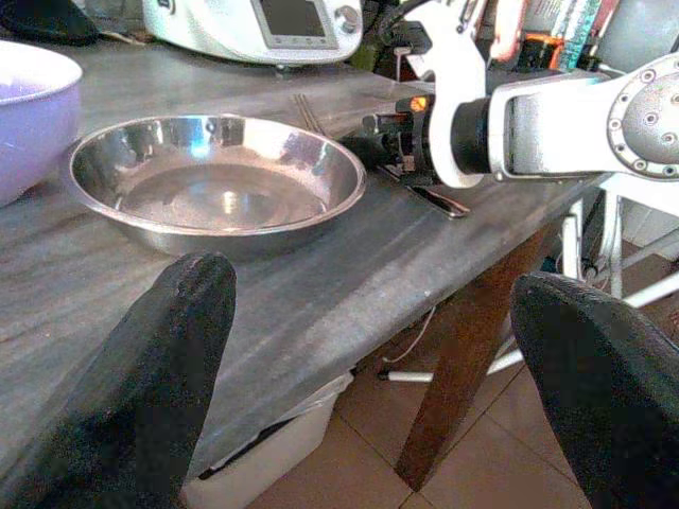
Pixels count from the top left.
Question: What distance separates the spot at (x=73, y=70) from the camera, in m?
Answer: About 0.237 m.

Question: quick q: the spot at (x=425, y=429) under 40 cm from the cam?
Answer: Nope.

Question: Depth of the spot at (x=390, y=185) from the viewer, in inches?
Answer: Roughly 12.0 in.

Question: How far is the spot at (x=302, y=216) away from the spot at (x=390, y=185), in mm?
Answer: About 79 mm apart.

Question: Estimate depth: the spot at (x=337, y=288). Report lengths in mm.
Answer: 209 mm.

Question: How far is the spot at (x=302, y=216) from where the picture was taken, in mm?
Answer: 258 mm or so.

